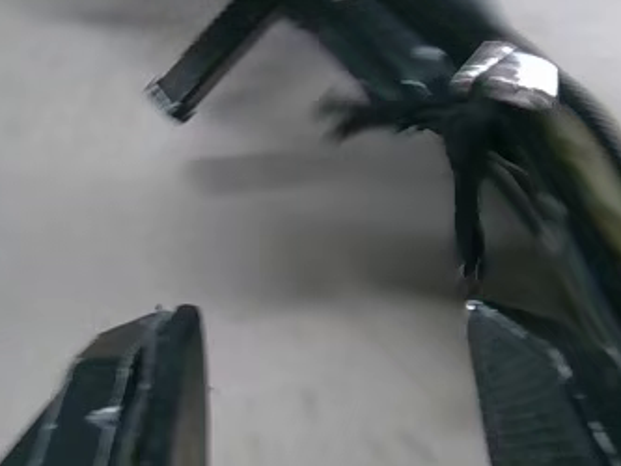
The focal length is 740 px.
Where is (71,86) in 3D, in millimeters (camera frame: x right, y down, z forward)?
(-78, -48, 234)

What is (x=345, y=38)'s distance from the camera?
0.17 m

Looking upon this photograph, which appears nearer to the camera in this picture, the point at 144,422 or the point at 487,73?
the point at 144,422

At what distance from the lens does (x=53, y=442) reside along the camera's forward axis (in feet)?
0.21

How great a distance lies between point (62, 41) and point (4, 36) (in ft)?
0.06

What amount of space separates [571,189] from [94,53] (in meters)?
0.16

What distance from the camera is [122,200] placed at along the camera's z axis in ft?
0.71

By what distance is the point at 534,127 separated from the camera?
0.528 ft

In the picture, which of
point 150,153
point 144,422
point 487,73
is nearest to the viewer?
point 144,422

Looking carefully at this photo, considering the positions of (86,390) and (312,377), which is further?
(312,377)

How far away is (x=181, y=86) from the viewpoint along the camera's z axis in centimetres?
19.2

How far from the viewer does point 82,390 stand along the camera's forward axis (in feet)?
0.23

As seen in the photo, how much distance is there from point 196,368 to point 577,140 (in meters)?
0.10

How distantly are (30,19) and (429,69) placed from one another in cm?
15.1

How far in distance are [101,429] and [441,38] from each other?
12.6 centimetres

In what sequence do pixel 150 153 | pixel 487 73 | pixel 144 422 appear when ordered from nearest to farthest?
pixel 144 422 < pixel 487 73 < pixel 150 153

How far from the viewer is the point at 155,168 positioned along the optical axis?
225 mm

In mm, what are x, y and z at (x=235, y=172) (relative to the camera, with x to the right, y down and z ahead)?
(-24, -19, 230)

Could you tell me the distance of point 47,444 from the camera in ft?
0.21

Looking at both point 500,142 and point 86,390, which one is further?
point 500,142

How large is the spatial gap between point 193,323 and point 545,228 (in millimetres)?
96

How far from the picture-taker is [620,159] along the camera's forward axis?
0.16 meters

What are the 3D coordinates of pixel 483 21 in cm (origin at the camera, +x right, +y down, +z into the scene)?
(3.8, -4.7, 16.8)
